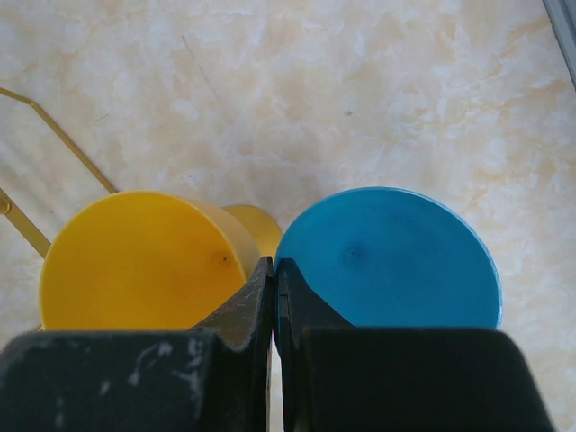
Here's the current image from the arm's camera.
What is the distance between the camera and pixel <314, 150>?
Approximately 28.7cm.
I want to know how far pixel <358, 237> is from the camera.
Approximately 16.4cm.
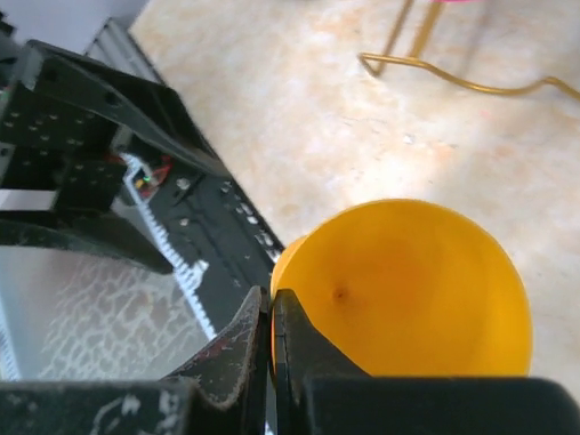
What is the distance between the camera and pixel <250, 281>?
Approximately 48.6cm.
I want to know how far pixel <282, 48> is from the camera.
Approximately 53.6cm.
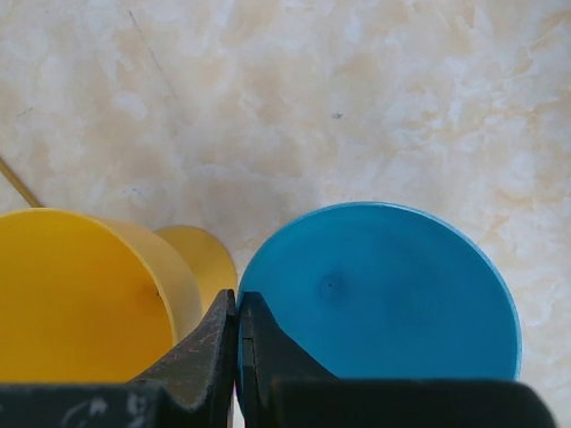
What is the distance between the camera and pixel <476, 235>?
Approximately 29.2cm.
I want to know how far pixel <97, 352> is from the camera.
Approximately 18.1cm.
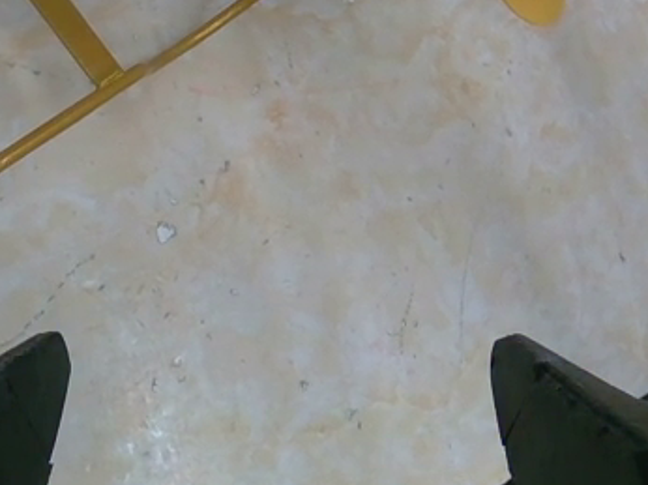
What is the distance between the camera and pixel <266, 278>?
Approximately 32.1cm.
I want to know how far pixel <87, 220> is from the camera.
Approximately 27.8cm.
